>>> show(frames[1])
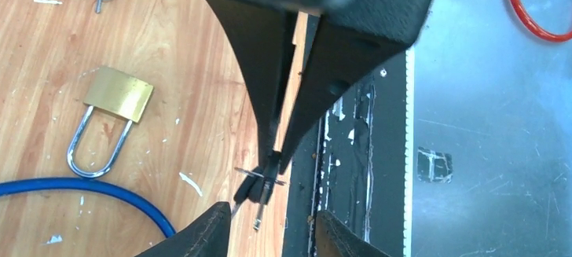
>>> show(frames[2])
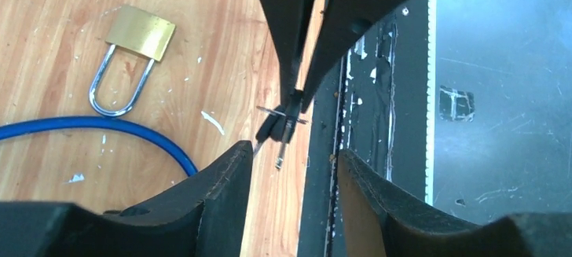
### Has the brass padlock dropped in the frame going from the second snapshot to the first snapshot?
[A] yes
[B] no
A

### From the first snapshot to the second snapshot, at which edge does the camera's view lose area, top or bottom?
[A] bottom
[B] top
B

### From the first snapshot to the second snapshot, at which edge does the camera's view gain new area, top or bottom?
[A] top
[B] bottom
B

